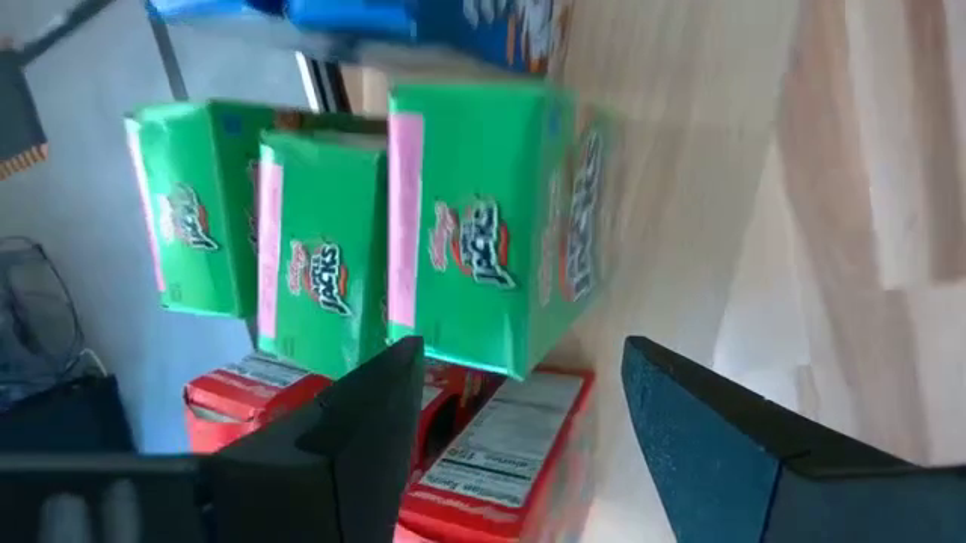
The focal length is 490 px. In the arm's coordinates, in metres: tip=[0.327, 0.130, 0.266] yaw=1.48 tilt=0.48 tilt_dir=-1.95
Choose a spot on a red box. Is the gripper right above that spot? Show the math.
Red box: at (246, 392)
Going straight down, the gripper lands at: (637, 262)
Gap right in the image ≈ -0.115 m
Gap up in the image ≈ -0.037 m
Image right, in the arm's axes = (cos(yaw), sin(yaw)) = (cos(1.48), sin(1.48)) = (0.091, 0.996)
Image up, in the arm's axes = (-sin(yaw), cos(yaw)) = (-0.996, 0.091)
Move = gap right × image right + gap up × image up = -0.115 × (0.091, 0.996) + (-0.037) × (-0.996, 0.091) = (0.026, -0.118) m
Goal = tip + move = (0.327, 0.130) + (0.026, -0.118) = (0.353, 0.012) m
Distance to move = √(0.026² + (-0.118)²) = 0.121 m
Lined up (within 0.02 m)? 0.121 ≥ 0.02, so no
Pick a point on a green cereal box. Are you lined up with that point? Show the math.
Green cereal box: at (323, 166)
Going straight down, the gripper lands at: (637, 262)
Gap right in the image ≈ -0.060 m
Gap up in the image ≈ 0.044 m
Image right, in the arm's axes = (cos(yaw), sin(yaw)) = (cos(1.48), sin(1.48)) = (0.091, 0.996)
Image up, in the arm's axes = (-sin(yaw), cos(yaw)) = (-0.996, 0.091)
Move = gap right × image right + gap up × image up = -0.060 × (0.091, 0.996) + 0.044 × (-0.996, 0.091) = (-0.049, -0.056) m
Goal = tip + move = (0.327, 0.130) + (-0.049, -0.056) = (0.278, 0.074) m
Distance to move = √((-0.049)² + (-0.056)²) = 0.074 m
Lined up (within 0.02 m)? 0.074 ≥ 0.02, so no
